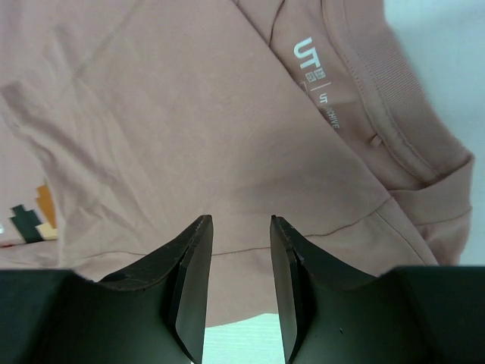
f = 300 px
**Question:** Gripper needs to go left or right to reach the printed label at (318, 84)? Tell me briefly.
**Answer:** Should be right.

